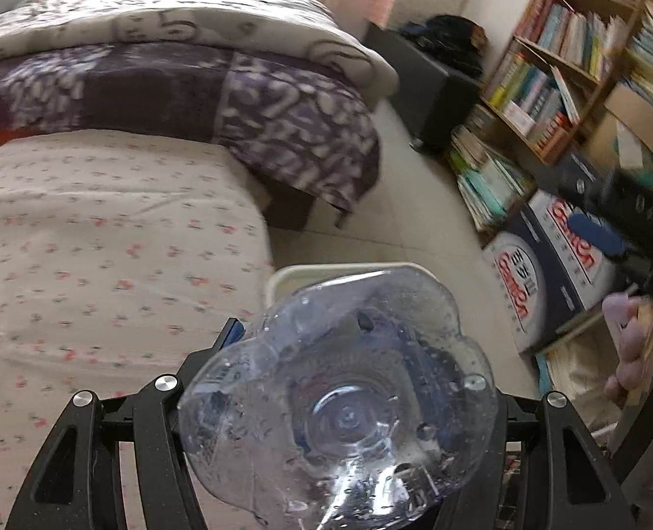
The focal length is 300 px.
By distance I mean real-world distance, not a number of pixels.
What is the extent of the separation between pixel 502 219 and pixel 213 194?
0.858 metres

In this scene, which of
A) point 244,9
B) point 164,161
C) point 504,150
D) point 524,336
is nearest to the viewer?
point 164,161

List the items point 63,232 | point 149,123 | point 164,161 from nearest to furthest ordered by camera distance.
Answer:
point 63,232 → point 164,161 → point 149,123

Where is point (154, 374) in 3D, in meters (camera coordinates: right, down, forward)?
(-0.142, 0.093, 0.211)

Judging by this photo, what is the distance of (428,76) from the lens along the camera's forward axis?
3.356ft

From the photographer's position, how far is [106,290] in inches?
9.18

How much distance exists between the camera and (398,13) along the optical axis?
1347 mm

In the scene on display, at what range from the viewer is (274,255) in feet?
2.141

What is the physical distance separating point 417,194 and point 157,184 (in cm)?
86.5

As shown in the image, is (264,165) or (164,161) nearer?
(164,161)

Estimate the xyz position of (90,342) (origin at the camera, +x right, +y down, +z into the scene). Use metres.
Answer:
(-0.207, 0.072, 0.201)

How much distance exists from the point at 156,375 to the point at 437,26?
176.2 cm

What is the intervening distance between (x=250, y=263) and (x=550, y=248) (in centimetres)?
74.9

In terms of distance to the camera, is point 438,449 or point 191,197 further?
point 191,197

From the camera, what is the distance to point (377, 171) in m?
0.595

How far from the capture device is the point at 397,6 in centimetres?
130.3

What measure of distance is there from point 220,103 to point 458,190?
1003mm

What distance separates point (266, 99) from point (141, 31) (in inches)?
13.66

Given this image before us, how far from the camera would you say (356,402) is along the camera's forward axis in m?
0.072

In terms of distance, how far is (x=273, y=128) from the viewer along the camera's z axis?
1.437 ft

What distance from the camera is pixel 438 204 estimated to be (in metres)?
0.998

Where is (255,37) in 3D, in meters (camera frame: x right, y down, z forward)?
(-0.132, -0.421, 0.436)

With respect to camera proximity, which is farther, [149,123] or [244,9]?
[244,9]
